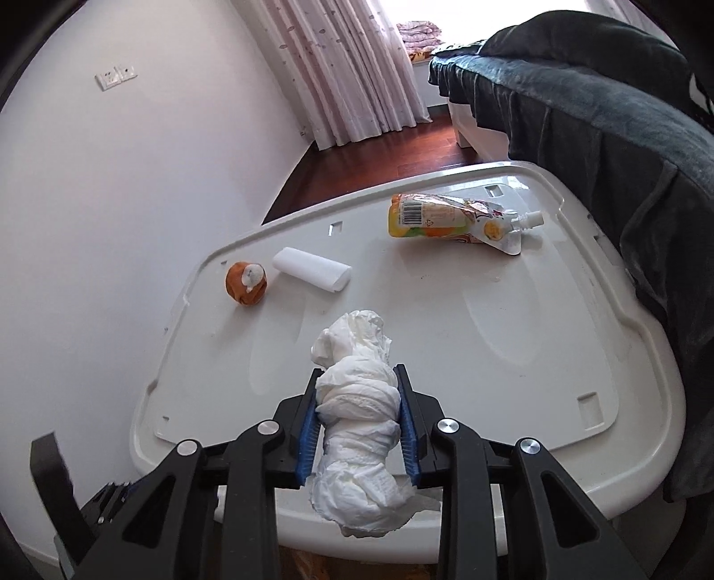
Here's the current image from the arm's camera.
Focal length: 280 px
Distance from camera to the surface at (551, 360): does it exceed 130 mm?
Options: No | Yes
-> Yes
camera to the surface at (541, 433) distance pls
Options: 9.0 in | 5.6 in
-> 5.6 in
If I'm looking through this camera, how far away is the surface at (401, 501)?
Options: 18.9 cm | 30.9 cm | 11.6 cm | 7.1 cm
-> 7.1 cm
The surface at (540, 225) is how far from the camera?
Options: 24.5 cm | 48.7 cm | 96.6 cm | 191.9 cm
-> 24.5 cm
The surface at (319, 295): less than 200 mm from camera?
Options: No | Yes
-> No
